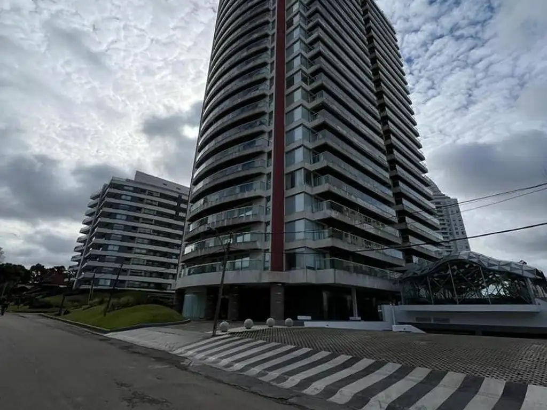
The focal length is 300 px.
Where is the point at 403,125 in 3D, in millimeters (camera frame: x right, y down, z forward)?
(26744, -16420, 61531)

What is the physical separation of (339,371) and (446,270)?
95.9 ft

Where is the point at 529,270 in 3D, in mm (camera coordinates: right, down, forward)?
(24542, 6334, 28734)

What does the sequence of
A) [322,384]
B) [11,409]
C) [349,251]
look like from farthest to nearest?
[349,251]
[322,384]
[11,409]

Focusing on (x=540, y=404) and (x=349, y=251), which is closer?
(x=540, y=404)

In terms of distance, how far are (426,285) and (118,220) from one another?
70880 mm

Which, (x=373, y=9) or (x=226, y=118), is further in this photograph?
(x=373, y=9)

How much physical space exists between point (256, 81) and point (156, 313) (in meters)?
32.7

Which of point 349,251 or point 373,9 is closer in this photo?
point 349,251

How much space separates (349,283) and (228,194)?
682 inches

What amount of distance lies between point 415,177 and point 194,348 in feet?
187

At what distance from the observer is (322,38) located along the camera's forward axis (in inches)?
1756

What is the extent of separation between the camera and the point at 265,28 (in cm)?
4700

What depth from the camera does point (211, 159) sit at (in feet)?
137

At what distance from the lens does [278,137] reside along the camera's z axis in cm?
3678

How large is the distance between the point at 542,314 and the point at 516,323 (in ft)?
7.48

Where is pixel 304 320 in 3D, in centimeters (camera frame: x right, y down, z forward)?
(284, 1052, 2723)

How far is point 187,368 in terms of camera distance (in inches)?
416

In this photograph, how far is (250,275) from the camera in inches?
1185

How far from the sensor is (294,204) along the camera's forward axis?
33.4m

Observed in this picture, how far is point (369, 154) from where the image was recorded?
44906 mm

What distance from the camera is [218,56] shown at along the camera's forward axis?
174 feet

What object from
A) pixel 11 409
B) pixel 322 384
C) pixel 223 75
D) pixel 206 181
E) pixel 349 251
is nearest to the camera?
pixel 11 409
